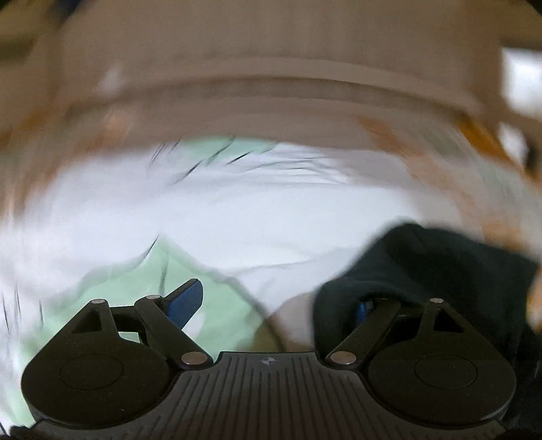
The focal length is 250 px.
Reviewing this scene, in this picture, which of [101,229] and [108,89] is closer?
[101,229]

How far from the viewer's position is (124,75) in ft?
2.097

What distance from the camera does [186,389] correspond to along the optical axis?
1.98 inches

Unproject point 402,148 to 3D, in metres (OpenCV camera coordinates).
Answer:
(0.318, -0.186, 0.517)

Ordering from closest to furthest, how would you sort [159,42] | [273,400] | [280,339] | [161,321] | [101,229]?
[273,400] < [161,321] < [280,339] < [101,229] < [159,42]

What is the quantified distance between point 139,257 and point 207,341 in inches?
4.51

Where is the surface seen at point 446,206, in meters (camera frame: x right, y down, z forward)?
(0.254, -0.030, 0.292)

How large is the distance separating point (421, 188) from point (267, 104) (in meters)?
0.525

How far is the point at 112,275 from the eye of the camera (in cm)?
19.9

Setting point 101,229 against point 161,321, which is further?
point 101,229

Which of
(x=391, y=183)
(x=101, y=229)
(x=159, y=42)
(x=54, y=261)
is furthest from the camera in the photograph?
(x=159, y=42)

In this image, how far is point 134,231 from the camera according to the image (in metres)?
0.248

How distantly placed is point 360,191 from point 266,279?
17.8 cm

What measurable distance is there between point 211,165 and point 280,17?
61.6cm

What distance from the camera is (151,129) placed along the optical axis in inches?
24.70

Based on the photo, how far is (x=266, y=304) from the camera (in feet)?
0.604

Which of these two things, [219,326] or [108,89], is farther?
[108,89]

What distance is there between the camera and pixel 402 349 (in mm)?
60

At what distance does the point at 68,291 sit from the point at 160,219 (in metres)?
0.132

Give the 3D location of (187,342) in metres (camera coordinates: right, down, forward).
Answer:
(-0.025, 0.036, 0.070)

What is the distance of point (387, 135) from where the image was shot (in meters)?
0.583

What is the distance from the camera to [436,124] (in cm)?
68.0

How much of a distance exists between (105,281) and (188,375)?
18.8 centimetres
